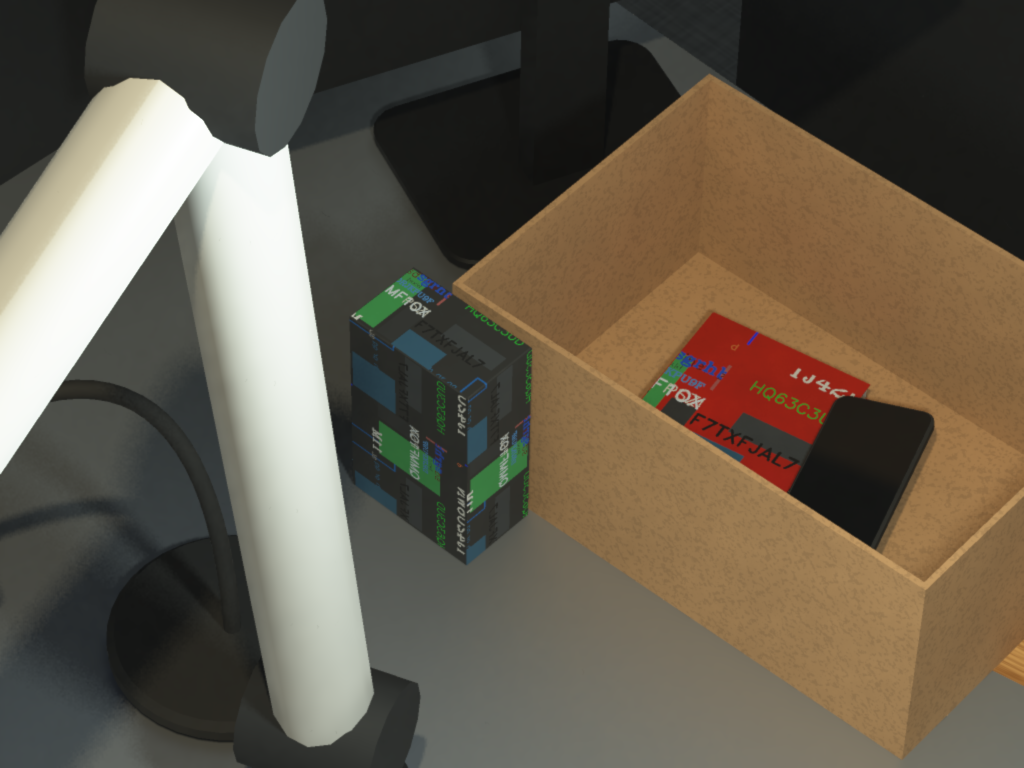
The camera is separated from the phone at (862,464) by 2.72 meters.
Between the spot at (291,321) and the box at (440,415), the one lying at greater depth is the box at (440,415).
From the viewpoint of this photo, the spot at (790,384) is 2.79 meters away.
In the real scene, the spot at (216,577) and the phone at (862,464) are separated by 0.43 meters, point to point.
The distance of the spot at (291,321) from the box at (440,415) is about 0.54 meters.
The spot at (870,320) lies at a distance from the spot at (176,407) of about 0.47 meters.
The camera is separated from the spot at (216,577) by 2.67 meters.
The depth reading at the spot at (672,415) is 2.77 meters.
